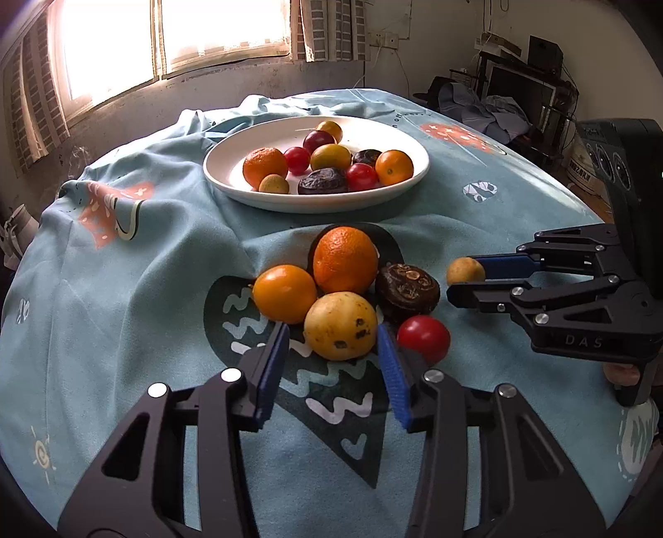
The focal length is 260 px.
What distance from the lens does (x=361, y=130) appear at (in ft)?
1.119

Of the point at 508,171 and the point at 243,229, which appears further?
the point at 508,171

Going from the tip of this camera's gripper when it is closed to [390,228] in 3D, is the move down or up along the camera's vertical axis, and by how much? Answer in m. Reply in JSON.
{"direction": "up", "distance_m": 0.060}

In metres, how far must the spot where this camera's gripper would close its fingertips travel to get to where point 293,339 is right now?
0.030

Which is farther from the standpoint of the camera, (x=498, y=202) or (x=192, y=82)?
(x=192, y=82)

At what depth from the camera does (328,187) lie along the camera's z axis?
0.663 ft

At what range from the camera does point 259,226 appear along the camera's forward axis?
8.21 inches

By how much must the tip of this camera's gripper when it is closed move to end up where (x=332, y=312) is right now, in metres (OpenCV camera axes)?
(0.001, -0.011, -0.008)

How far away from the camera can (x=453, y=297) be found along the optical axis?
14.9 cm

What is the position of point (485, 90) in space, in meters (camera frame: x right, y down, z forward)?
(0.938, -1.058, 1.079)

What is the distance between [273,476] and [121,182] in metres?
0.376

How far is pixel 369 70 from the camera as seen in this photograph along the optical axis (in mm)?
967

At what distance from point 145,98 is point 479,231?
1160 millimetres

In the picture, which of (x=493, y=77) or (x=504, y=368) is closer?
(x=504, y=368)

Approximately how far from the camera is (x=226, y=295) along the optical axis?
0.540ft

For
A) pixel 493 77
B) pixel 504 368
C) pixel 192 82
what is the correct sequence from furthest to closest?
pixel 493 77
pixel 192 82
pixel 504 368

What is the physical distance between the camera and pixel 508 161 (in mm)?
329

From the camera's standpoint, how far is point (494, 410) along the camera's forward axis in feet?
0.190

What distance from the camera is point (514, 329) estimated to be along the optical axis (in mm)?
144

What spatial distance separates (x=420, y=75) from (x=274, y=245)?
4.766ft

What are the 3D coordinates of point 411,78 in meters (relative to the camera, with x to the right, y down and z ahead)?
(0.431, -0.995, 1.063)

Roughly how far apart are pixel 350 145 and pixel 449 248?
22.1 centimetres

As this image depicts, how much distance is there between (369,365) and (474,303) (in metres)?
0.074

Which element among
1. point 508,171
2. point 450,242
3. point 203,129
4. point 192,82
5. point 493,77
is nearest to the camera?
point 450,242

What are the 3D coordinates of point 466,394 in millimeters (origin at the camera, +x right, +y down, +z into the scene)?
(46, 45, 70)

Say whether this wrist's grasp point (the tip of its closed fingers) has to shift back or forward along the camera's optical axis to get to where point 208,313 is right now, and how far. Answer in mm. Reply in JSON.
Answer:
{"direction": "forward", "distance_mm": 23}

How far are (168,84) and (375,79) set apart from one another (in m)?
0.950
